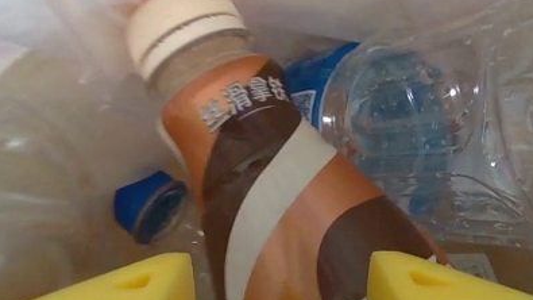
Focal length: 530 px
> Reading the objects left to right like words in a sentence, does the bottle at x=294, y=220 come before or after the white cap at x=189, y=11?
after
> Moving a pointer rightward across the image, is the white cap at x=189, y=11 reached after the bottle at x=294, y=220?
no
